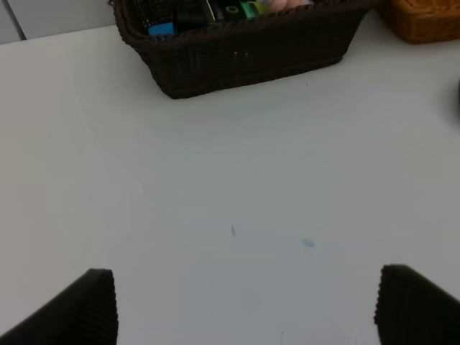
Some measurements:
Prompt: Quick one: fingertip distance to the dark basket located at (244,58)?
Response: approx. 394 mm

